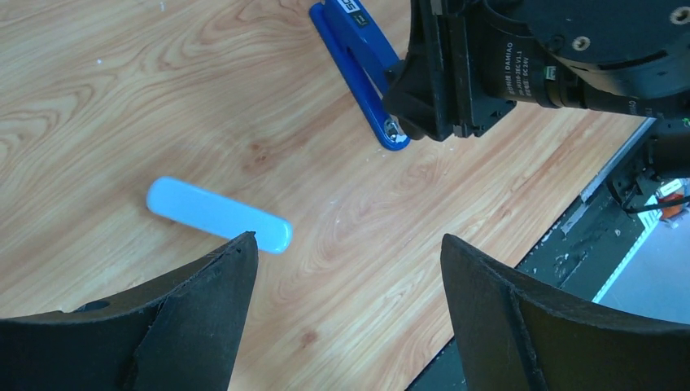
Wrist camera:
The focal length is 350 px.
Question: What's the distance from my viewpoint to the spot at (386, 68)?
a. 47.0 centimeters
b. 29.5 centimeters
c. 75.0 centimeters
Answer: b

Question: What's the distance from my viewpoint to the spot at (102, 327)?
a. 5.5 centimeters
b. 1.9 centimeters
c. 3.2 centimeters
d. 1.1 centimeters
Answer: a

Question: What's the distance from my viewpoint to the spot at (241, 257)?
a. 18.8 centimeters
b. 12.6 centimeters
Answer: b

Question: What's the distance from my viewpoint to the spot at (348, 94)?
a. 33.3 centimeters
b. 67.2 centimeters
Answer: a

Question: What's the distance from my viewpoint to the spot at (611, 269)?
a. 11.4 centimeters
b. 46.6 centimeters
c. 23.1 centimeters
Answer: b

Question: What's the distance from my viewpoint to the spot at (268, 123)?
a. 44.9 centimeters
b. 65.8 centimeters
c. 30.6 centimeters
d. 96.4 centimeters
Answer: c

